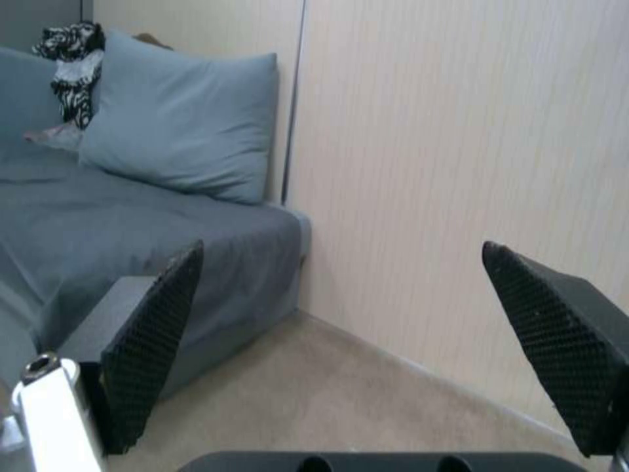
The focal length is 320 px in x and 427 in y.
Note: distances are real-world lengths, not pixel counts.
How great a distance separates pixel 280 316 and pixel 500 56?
0.898m

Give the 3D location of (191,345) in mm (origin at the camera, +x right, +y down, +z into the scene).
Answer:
(-286, 188, 731)

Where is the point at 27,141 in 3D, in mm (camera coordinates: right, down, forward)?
(-1186, -292, 1303)

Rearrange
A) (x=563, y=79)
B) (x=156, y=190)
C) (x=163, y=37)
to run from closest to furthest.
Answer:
1. (x=563, y=79)
2. (x=156, y=190)
3. (x=163, y=37)

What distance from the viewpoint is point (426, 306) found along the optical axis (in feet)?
3.348

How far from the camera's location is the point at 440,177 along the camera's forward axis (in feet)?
3.150

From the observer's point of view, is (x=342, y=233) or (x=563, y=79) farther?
(x=342, y=233)

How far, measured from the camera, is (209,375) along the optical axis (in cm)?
85.3

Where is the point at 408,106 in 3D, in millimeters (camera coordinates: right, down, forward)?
(282, -299, 985)

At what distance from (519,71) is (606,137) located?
22.8 centimetres

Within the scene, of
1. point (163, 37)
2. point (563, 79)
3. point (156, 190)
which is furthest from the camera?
point (163, 37)

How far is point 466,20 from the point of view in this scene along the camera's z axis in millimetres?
884

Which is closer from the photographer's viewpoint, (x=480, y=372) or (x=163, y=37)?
(x=480, y=372)

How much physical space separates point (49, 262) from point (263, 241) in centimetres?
50.3

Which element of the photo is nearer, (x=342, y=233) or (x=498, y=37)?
(x=498, y=37)

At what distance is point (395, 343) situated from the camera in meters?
1.085

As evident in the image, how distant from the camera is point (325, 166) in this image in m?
1.144

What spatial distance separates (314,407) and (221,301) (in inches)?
12.24

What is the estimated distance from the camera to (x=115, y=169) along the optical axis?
1.090 metres

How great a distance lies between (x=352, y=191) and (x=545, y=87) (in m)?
0.569

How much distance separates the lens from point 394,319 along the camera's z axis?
1.078 m

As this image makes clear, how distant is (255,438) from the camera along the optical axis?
0.699m

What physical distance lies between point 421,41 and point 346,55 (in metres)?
0.242
